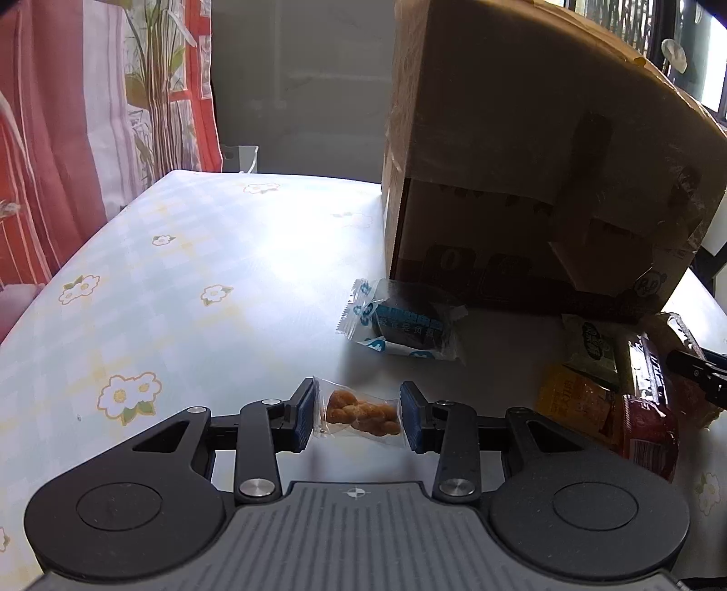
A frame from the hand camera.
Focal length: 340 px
Estimate how far point (361, 420) lies from point (614, 437) in the physical scene. Report lengths in centimetres. 16.9 cm.
Of point (239, 236) and point (92, 398), which one is farther from the camera? Point (239, 236).
what is distance of point (621, 387) to the camera
Report lengths in centimetres. 18.7 cm.
